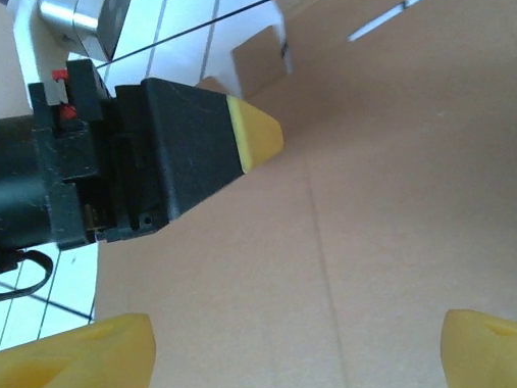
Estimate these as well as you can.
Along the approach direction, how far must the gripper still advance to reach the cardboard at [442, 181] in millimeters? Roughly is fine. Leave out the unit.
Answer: 129
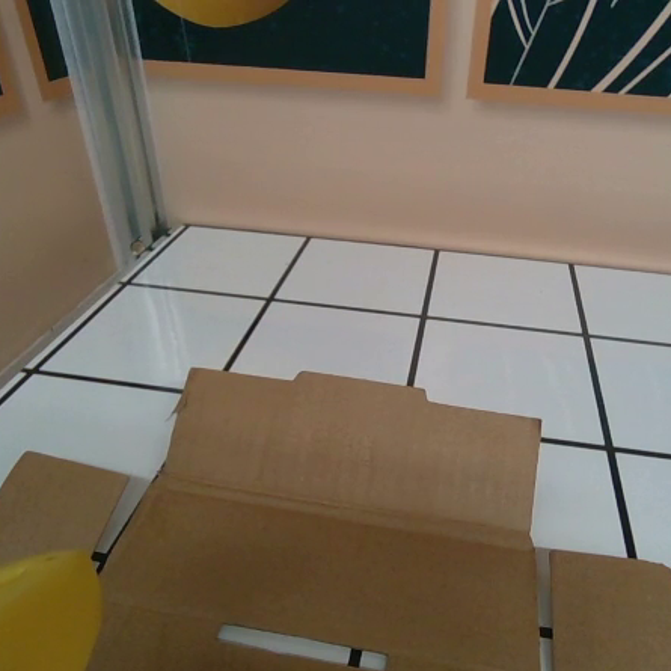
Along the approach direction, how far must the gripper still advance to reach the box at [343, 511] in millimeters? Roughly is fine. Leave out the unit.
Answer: 124
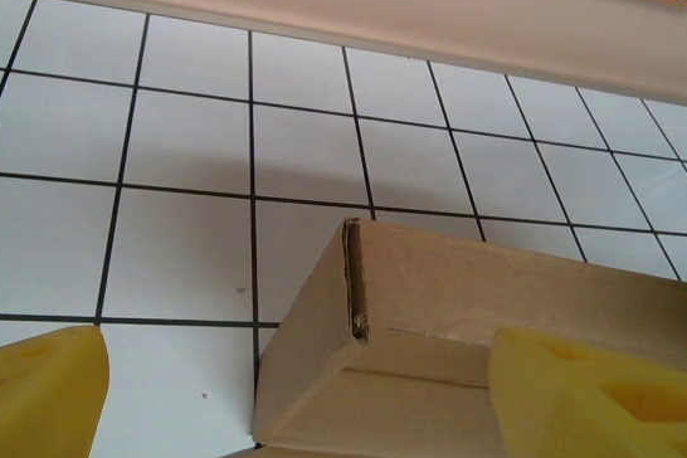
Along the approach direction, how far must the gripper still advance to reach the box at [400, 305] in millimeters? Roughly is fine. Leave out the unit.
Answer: 70
